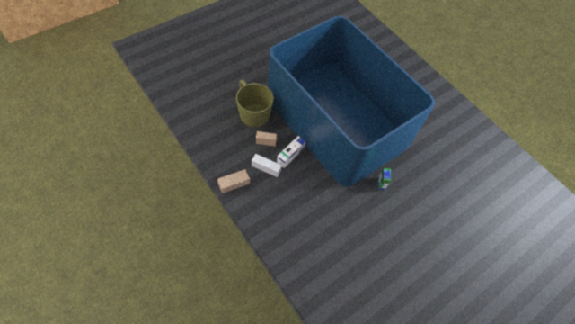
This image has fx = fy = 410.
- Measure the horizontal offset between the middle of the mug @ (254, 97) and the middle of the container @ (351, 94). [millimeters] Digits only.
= 225
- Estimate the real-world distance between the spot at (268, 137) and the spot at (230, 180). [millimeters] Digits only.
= 151
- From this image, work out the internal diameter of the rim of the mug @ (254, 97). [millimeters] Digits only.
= 90
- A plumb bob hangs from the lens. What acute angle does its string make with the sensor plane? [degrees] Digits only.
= 60
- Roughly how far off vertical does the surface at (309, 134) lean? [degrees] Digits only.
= 0
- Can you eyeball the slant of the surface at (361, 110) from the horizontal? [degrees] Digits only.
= 0
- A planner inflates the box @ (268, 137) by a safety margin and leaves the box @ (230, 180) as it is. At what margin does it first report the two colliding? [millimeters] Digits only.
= 93
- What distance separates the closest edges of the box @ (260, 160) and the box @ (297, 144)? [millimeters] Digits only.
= 10
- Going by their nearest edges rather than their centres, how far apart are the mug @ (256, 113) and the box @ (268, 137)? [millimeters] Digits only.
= 28
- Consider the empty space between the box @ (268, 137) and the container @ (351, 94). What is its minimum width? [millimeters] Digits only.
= 55
